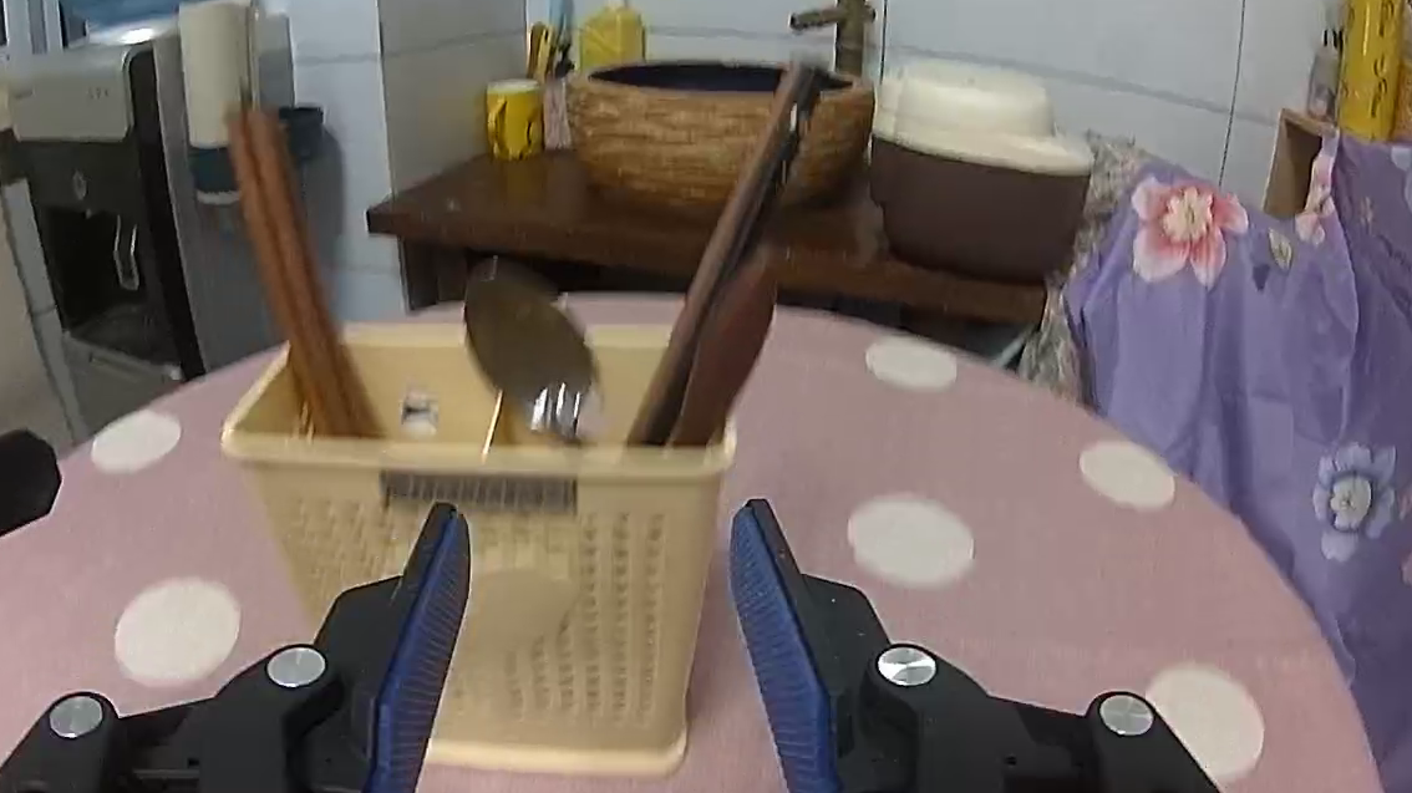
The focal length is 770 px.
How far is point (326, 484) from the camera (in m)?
0.197
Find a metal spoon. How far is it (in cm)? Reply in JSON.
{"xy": [532, 351], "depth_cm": 24.1}
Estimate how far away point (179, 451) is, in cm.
44.7
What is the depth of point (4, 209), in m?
0.846
